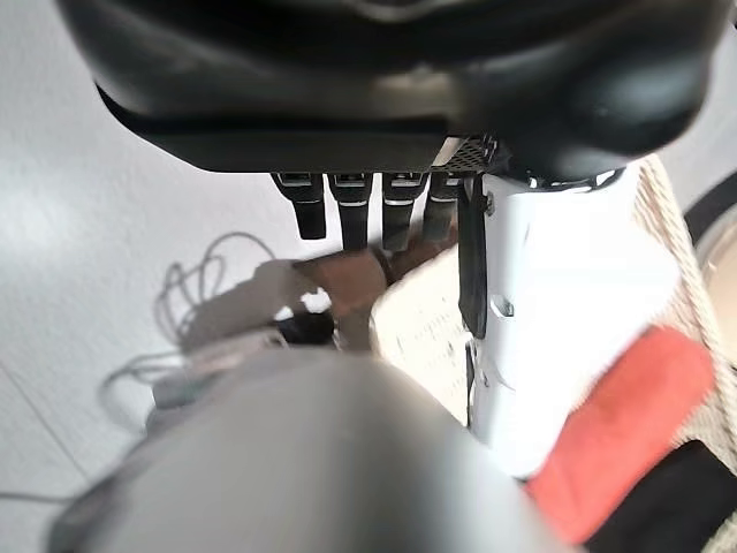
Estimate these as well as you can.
Of the two, the red cloth @ <622, 429> and the point at <130, 145>, which one is farther back? The more distant is the point at <130, 145>.
Please report the distance between the lens and the point at <646, 349>. Close to 425 millimetres.
So how far away from us is the point at <153, 346> in this picture? Around 546 millimetres.
Which sits further from the lens, the point at <108, 234> or the point at <674, 467>? The point at <108, 234> is further away.
Give me the range from the camera to the point at <242, 258>. Approximately 598 millimetres.
How far from the camera would you say the point at <656, 519> is? 400 millimetres or so.
distance the red cloth @ <622, 429> and the point at <153, 346> Around 608 millimetres, point to point.
